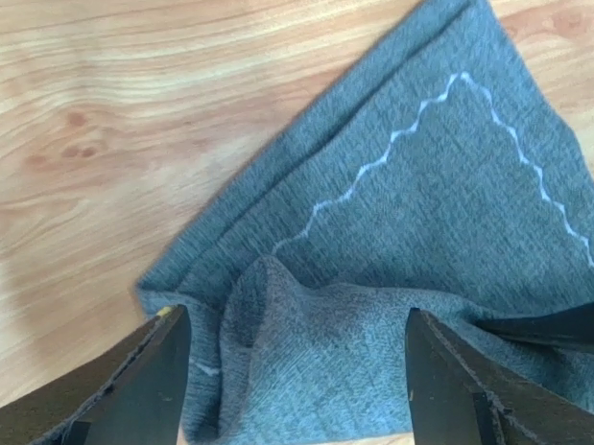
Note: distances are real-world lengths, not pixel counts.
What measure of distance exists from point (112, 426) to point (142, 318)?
0.443 feet

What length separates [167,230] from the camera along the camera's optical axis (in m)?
0.222

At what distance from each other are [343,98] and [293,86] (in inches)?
0.83

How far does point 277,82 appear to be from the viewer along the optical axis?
0.237 m

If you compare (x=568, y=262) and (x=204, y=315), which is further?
(x=568, y=262)

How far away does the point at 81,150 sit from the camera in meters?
0.210

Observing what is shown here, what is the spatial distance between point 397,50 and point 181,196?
10.7 centimetres

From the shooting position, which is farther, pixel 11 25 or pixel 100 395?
pixel 11 25

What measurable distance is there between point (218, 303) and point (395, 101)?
0.108 metres

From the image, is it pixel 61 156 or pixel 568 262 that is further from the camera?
pixel 568 262

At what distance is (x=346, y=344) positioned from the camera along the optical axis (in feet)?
0.680

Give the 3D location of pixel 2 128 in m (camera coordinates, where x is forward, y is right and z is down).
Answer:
(0.200, -0.094, -0.030)

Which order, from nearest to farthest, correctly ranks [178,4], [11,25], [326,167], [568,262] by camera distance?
[11,25] < [178,4] < [326,167] < [568,262]

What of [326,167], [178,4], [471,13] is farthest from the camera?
[471,13]

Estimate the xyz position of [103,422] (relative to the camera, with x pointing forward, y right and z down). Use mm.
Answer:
(82, -26, 27)

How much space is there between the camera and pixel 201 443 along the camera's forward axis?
0.211 meters

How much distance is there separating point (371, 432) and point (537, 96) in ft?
0.556

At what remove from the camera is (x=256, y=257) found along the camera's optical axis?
23.3cm

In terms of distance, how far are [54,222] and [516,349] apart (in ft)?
0.595

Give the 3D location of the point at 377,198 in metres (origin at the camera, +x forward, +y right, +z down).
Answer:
(0.254, 0.033, -0.010)

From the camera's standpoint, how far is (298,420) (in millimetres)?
204

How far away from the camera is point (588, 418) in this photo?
8.4cm

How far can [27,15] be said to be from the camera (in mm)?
202
